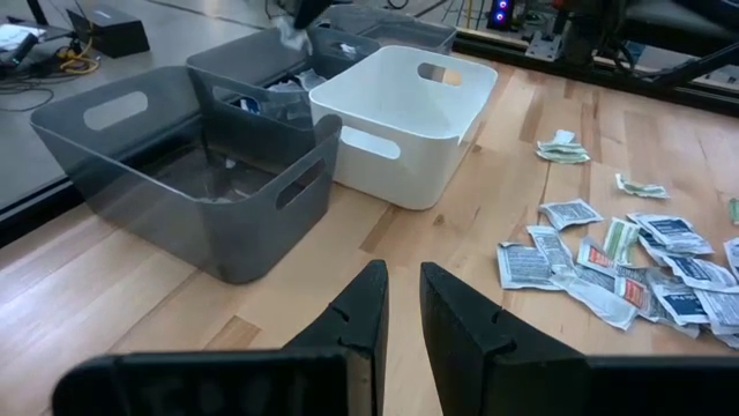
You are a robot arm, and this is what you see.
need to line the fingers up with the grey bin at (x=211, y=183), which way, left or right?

left

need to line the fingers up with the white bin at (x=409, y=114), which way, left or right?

right

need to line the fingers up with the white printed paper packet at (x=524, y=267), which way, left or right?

right

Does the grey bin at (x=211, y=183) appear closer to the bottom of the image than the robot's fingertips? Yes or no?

no

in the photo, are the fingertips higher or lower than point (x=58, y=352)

higher

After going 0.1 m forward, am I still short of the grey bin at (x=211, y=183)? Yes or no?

yes

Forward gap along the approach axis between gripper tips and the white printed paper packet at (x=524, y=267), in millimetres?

~178 mm

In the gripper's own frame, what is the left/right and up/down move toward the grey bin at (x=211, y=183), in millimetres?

left: 169 mm, down: 44 mm

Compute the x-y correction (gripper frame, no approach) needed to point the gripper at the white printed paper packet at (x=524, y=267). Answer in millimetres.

right: 115 mm, down: 93 mm

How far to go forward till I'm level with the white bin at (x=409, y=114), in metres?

~0.407 m

